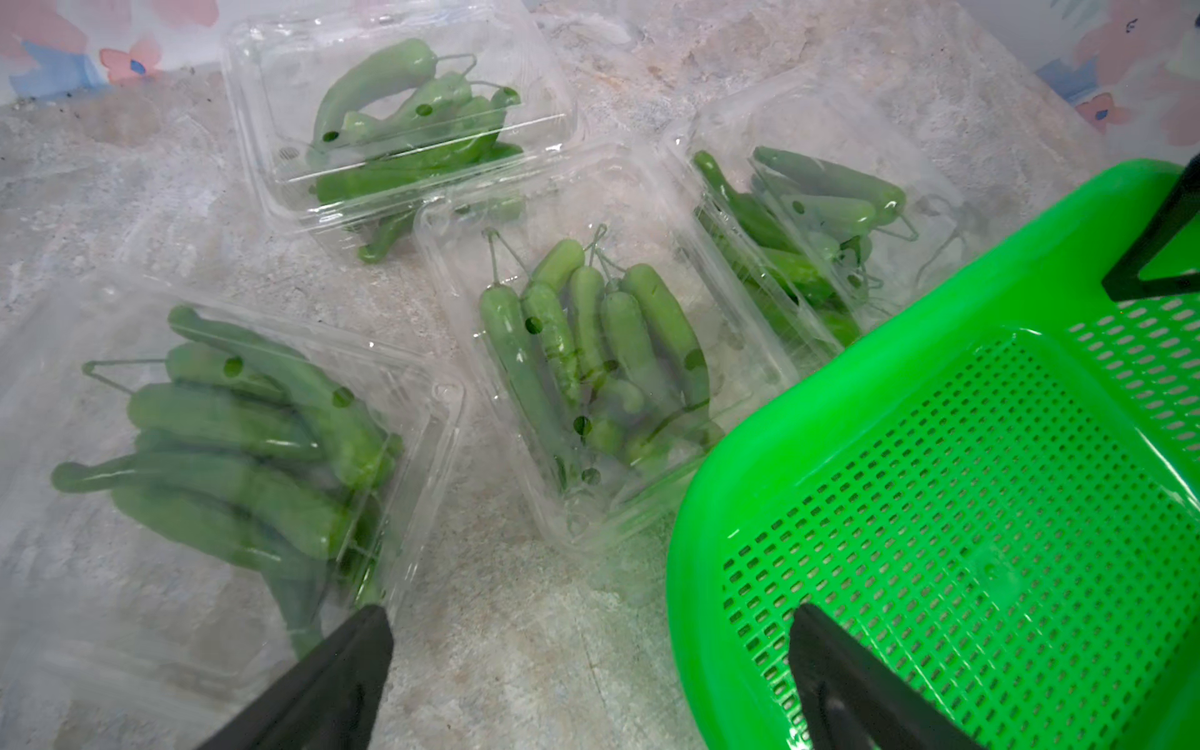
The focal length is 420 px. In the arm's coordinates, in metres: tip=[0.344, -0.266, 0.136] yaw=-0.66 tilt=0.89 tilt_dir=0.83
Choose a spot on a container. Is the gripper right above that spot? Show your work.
Container: pixel (152, 626)
Where the gripper would land: (567, 598)
Offset right in the image ≈ -0.181 m
Offset up in the image ≈ -0.009 m
Image right, in the arm's axes = (cos(yaw), sin(yaw)) = (cos(-0.66), sin(-0.66)) = (0.790, -0.613)
Image up, in the arm's axes = (-sin(yaw), cos(yaw)) = (0.613, 0.790)
Move = offset right * image right + offset up * image up = -0.181 * (0.790, -0.613) + (-0.009) * (0.613, 0.790) = (-0.149, 0.104) m
Goal = tip + move = (0.344, -0.266) + (-0.149, 0.104) = (0.195, -0.162) m
Length of the move = sqrt((-0.149)^2 + 0.104^2) = 0.182 m
Lined up (within 0.02 m)? 0.182 >= 0.02, so no
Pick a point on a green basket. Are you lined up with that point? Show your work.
Green basket: pixel (956, 493)
Where the gripper would land: (567, 598)
Offset right in the image ≈ 0.218 m
Offset up in the image ≈ 0.048 m
Image right, in the arm's axes = (cos(yaw), sin(yaw)) = (cos(-0.66), sin(-0.66)) = (0.790, -0.613)
Image up, in the arm's axes = (-sin(yaw), cos(yaw)) = (0.613, 0.790)
Move = offset right * image right + offset up * image up = 0.218 * (0.790, -0.613) + 0.048 * (0.613, 0.790) = (0.202, -0.096) m
Goal = tip + move = (0.344, -0.266) + (0.202, -0.096) = (0.546, -0.362) m
Length of the move = sqrt(0.202^2 + (-0.096)^2) = 0.224 m
Lined up (within 0.02 m)? 0.224 >= 0.02, so no
